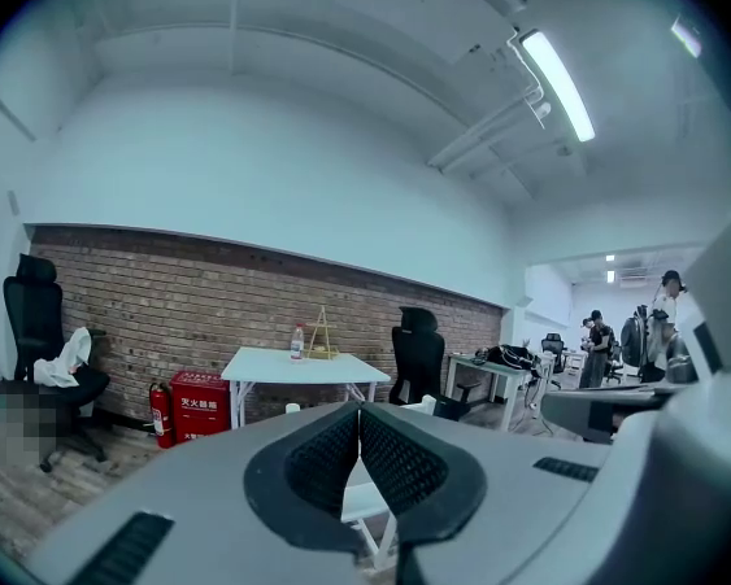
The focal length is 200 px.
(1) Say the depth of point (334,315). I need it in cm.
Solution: 148.2cm
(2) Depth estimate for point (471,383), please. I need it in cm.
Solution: 122.6cm
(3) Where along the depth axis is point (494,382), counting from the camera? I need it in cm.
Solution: 246.4cm
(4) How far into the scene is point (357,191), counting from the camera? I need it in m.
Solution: 1.496m
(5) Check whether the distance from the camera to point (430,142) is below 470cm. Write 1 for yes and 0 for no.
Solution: 1
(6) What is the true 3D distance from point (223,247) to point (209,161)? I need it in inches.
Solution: 24.6in
